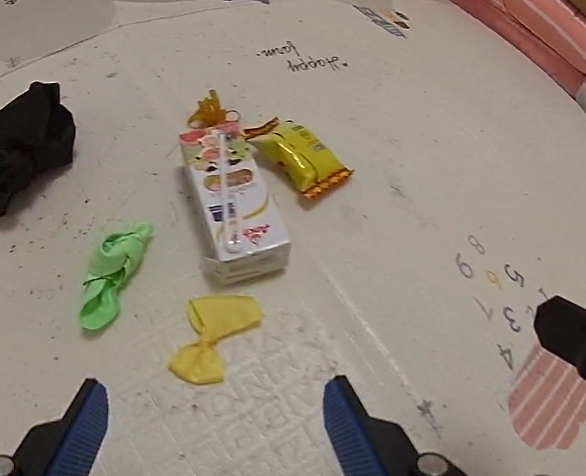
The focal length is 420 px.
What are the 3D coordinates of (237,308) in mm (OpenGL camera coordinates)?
(-36, -46, -268)

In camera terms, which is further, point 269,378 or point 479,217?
point 479,217

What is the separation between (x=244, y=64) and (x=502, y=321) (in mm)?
378

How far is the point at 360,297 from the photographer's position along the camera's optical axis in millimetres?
303

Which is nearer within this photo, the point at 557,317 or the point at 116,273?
the point at 557,317

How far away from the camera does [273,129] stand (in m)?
0.35

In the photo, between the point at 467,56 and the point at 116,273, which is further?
the point at 467,56

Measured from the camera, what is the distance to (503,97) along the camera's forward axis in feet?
1.86

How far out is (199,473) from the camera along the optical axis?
0.21 metres

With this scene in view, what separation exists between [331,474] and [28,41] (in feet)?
1.99

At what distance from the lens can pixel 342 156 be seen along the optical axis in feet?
1.28

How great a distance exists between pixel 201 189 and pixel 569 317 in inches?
9.25

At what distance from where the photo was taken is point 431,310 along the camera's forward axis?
312 mm

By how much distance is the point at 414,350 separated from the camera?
288 mm

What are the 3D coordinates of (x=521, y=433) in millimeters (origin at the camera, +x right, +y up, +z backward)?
(190, -145, -266)

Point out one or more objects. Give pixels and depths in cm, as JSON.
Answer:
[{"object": "play mat", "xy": [448, 128], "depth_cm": 46.4}]

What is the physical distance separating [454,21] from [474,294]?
66.8cm

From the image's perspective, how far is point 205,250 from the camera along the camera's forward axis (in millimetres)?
297
